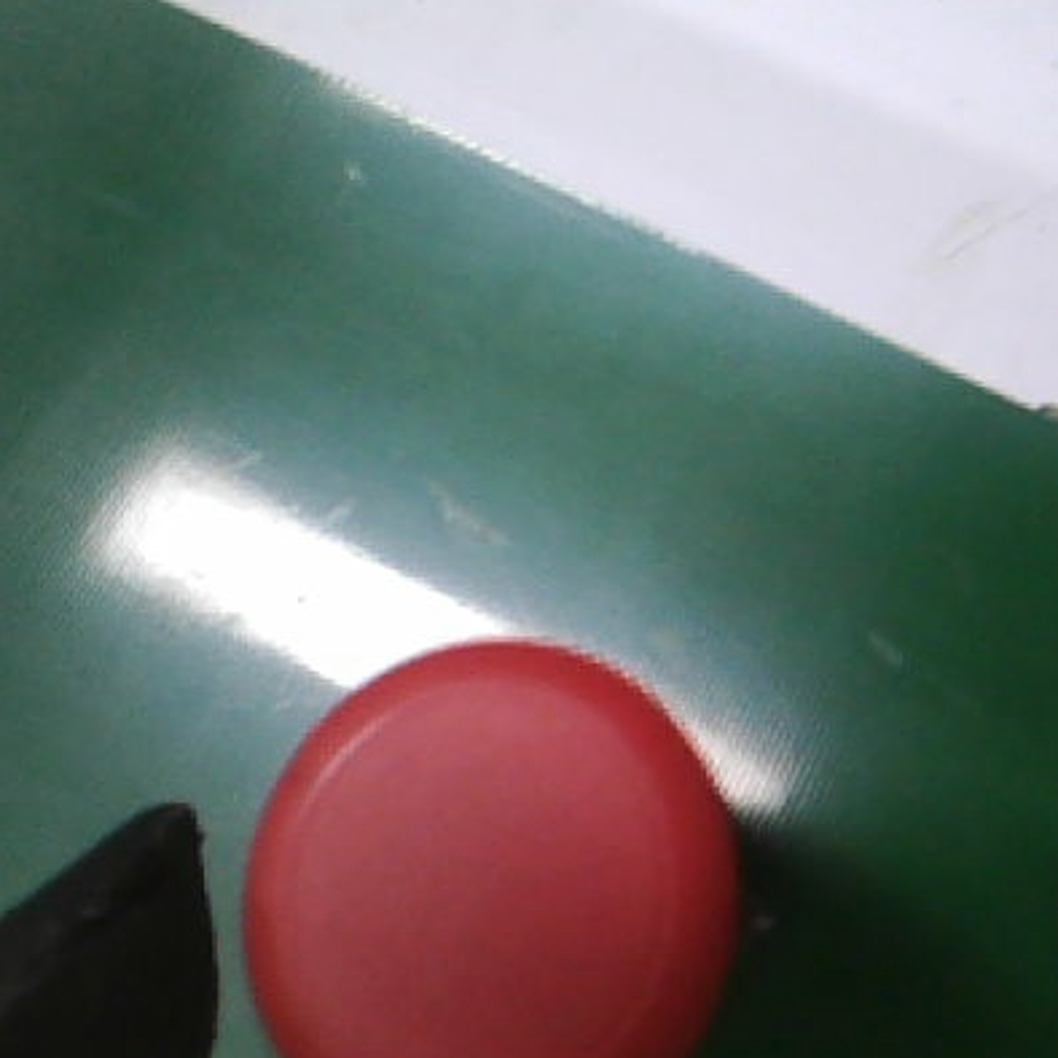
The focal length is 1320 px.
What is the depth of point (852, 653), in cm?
17.7
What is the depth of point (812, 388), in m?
0.187
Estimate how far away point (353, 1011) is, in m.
0.101
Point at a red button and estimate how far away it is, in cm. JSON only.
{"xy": [495, 903], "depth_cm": 10.2}
